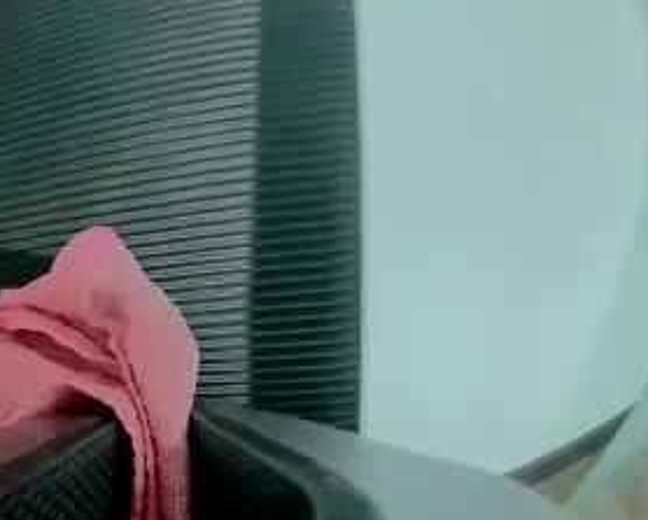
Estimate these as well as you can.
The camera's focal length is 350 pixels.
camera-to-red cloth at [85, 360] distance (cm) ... 8
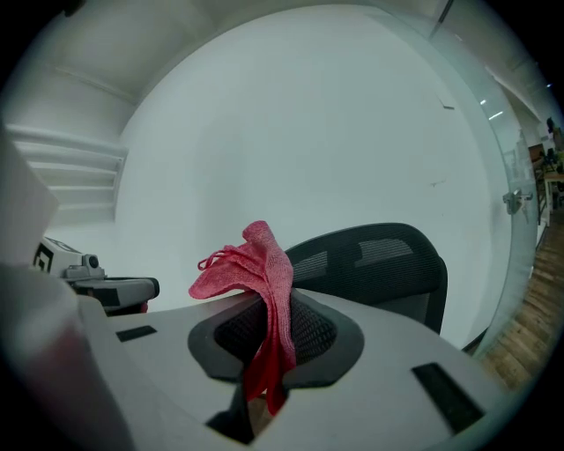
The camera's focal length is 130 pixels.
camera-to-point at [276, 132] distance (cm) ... 37
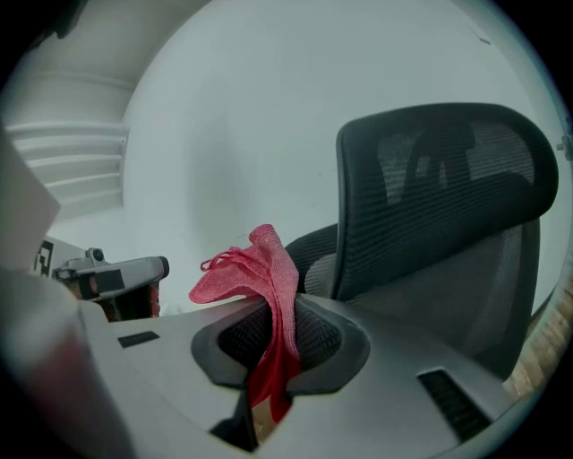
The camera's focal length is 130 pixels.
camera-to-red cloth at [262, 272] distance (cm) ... 10
